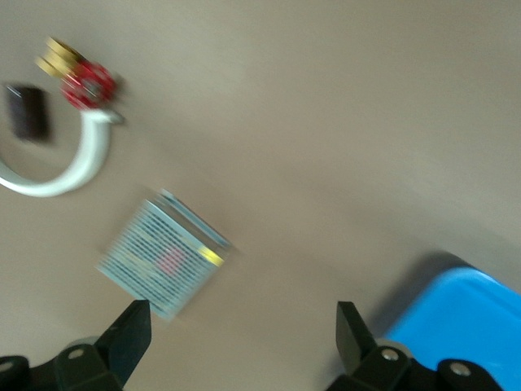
I need the actual distance from the red valve at (88, 81) to the dark block at (26, 112), not the on-screen one. (in cm) Tell me briefly.
Answer:
About 9.5 centimeters apart.
The dark block, length end to end? (in cm) Tell me briefly.
Answer:
I'd say 6.2 centimeters.
